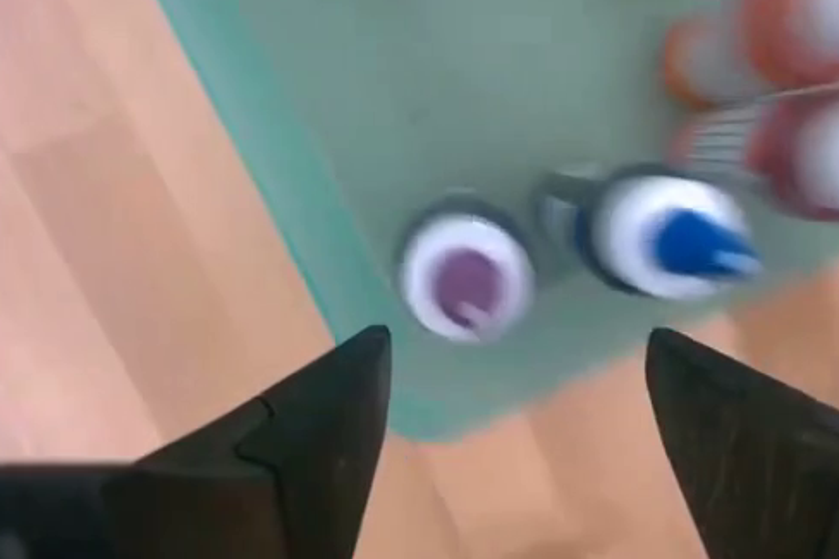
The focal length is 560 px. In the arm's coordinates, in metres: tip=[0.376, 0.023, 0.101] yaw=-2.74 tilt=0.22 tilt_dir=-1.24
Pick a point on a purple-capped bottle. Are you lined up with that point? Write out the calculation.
Purple-capped bottle: pixel (465, 282)
Where the gripper would land: (492, 271)
Gap right in the picture ≈ -0.012 m
Gap up in the picture ≈ 0.010 m
Picture right, in the arm's axes = (cos(yaw), sin(yaw)) = (cos(-2.74), sin(-2.74)) = (-0.920, -0.391)
Picture up, in the arm's axes = (-sin(yaw), cos(yaw)) = (0.391, -0.920)
Move = gap right × picture right + gap up × picture up = -0.012 × (-0.920, -0.391) + 0.010 × (0.391, -0.920) = (0.015, -0.005) m
New position = tip + move = (0.376, 0.023) + (0.015, -0.005) = (0.391, 0.018) m
Length of the move = √(0.015² + (-0.005)²) = 0.016 m
Lined up (within 0.02 m)? 0.016 < 0.02, so yes
